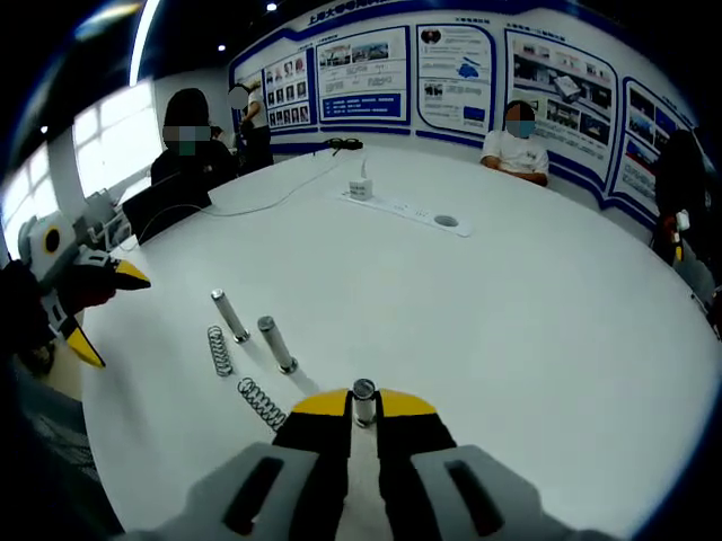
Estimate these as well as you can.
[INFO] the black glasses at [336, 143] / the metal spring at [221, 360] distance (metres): 0.962
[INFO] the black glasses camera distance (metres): 0.889
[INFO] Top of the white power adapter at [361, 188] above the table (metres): 0.042
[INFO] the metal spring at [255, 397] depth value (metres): 0.155
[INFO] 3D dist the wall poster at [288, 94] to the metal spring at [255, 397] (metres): 3.520
